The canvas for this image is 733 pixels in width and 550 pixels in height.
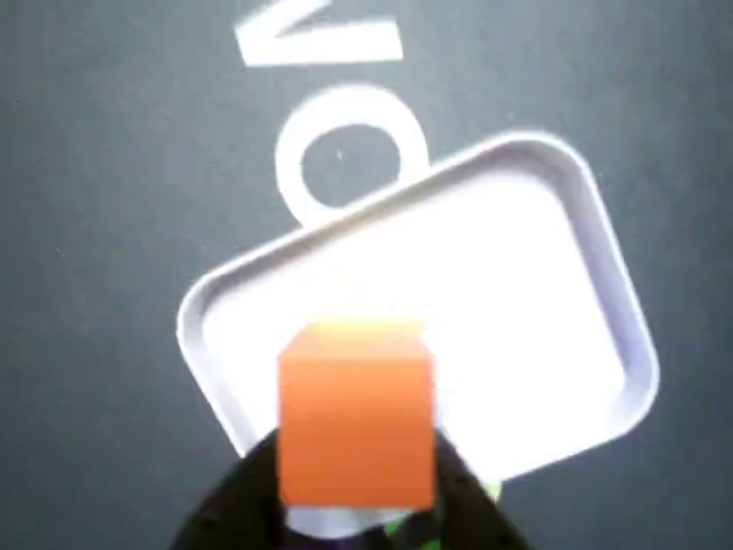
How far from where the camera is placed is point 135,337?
13.4cm

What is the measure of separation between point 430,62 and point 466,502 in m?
0.111

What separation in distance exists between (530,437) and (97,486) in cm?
15.1

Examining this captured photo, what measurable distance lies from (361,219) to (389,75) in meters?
0.042

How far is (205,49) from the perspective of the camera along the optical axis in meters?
0.118

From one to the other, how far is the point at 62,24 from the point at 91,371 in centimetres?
11.1

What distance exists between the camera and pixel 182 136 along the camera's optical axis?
12.2 cm

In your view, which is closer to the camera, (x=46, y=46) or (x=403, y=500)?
(x=403, y=500)

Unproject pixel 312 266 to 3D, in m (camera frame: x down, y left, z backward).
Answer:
(-0.004, 0.016, -0.123)

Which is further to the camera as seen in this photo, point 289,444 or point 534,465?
point 534,465

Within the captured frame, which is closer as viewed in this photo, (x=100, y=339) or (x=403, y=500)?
(x=403, y=500)

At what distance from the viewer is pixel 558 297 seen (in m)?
0.121

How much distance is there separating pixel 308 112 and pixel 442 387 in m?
0.094

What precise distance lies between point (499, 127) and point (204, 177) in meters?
0.090

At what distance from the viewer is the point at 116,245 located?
0.423ft

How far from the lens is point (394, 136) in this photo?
0.387 feet

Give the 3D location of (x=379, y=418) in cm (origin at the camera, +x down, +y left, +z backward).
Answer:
(2.6, -0.3, -7.6)

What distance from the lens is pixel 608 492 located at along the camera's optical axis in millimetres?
130

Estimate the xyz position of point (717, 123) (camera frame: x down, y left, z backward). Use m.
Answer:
(-0.045, -0.102, -0.112)

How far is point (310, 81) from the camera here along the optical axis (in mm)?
117

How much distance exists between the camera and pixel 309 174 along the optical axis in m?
0.122
